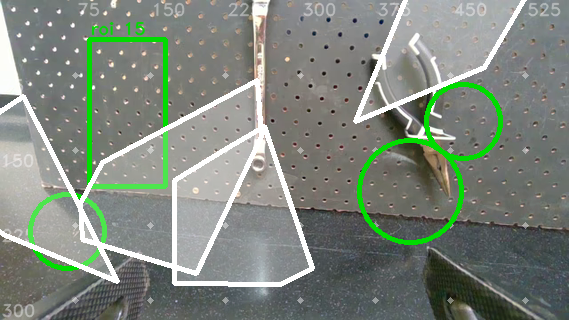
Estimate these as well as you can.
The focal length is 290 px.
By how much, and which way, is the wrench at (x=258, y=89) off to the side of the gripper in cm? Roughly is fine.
Left 4 cm.
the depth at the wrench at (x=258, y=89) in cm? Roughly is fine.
30 cm.
